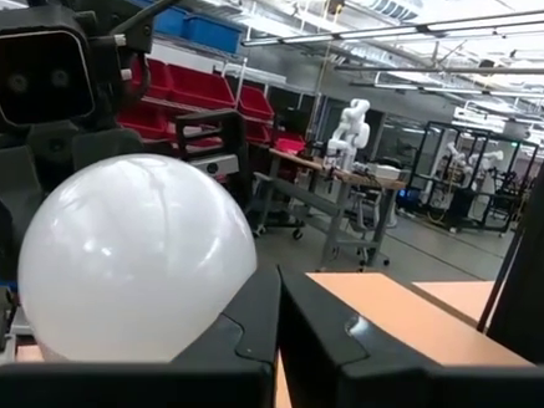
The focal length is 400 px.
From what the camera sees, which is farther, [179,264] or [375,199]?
[375,199]

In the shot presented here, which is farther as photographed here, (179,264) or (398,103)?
(398,103)

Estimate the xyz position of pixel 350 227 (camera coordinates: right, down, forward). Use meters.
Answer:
(0.705, 0.212, 3.735)

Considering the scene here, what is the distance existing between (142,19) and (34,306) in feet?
0.709

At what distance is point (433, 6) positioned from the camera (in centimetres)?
444.2

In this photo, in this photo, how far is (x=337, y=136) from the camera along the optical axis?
329.4 cm

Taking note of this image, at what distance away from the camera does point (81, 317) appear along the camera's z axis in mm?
86

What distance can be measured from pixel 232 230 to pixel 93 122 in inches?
5.43

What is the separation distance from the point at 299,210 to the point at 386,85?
257.0cm

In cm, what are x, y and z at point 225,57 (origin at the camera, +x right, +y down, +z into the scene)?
(-40.5, -126.3, 345.9)

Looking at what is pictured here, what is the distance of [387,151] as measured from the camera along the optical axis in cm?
581.4

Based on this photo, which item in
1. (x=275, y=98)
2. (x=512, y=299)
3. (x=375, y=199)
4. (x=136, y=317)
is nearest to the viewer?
(x=136, y=317)

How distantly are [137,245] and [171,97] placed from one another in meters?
3.248

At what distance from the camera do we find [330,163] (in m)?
3.343

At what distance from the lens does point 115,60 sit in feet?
0.686

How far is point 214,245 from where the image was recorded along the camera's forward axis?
97mm

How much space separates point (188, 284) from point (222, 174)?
0.463 ft

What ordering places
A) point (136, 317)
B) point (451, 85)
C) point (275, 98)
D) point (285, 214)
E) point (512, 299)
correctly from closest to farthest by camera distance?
point (136, 317), point (512, 299), point (285, 214), point (275, 98), point (451, 85)

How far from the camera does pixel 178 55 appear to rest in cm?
339.0

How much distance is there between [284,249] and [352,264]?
0.629m

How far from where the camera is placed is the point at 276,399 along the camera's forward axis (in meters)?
0.637

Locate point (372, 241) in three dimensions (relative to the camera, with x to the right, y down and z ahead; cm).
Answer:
(88.3, 33.8, 363.6)

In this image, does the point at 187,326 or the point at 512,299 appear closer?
the point at 187,326
